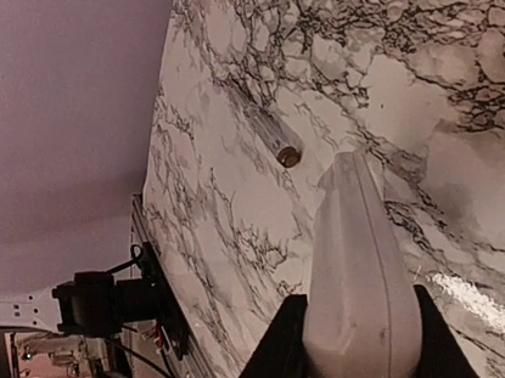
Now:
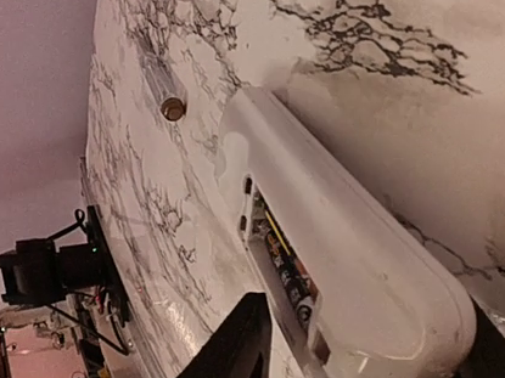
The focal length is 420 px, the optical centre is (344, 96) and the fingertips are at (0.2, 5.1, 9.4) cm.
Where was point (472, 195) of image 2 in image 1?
out of view
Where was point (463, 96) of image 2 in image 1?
out of view
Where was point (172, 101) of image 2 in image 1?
[289, 150]
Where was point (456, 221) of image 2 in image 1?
out of view
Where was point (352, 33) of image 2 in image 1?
[494, 103]
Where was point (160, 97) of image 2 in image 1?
[275, 145]
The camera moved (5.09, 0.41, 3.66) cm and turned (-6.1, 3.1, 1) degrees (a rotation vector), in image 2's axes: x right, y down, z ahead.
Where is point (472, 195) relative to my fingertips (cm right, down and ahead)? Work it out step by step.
Match in image 1: out of view, so can't triangulate
Depth: about 10.2 cm
Right of the camera: about 3.3 cm
Down from the camera: about 2.5 cm
Offset = (right, down, depth) - fingertips = (3.3, 2.5, 10.2) - (0.2, 5.1, 9.4) = (3.1, -2.6, 0.8) cm
Would closing now pinch that exact spot? no
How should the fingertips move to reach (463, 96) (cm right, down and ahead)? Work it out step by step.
Match in image 1: out of view, so can't triangulate
Depth: about 10.5 cm
Right of the camera = (x - centre x) * depth / focal length = (463 - 344) * 10.5 / 420 = 3.0 cm
Down from the camera = (y - centre y) * depth / focal length = (96 - 96) * 10.5 / 420 = 0.0 cm
Offset = (right, down, depth) - fingertips = (3.0, 0.0, 10.5) - (0.2, 5.1, 9.4) = (2.8, -5.1, 1.1) cm
Would closing now pinch that exact spot? no
